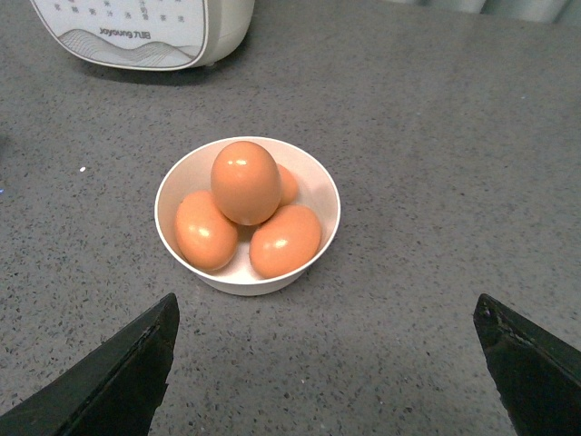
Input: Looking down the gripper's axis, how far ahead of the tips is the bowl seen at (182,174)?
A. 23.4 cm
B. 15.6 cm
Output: B
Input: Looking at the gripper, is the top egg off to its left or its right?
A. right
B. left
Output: B
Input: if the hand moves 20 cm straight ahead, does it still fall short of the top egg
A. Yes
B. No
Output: B
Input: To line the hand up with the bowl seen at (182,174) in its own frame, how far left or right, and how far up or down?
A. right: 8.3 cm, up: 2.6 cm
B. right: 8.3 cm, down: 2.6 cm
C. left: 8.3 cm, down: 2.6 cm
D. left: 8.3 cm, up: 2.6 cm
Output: C
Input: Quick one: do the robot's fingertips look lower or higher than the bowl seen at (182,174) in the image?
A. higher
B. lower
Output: B
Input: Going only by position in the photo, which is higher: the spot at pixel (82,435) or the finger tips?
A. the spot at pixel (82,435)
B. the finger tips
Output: B
